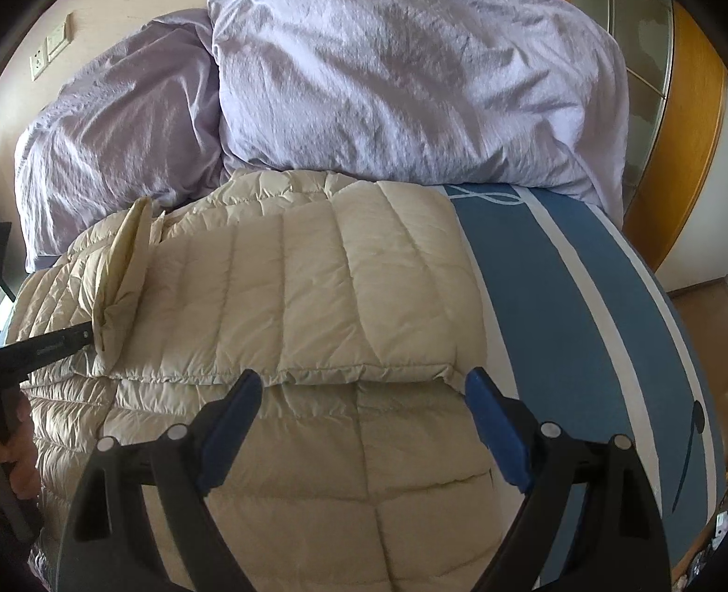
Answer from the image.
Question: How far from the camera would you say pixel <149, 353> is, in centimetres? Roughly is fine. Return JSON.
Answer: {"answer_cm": 15}

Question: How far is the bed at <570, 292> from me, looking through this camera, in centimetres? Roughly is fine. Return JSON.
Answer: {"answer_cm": 21}

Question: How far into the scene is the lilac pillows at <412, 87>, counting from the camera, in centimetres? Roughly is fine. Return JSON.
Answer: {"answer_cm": 24}

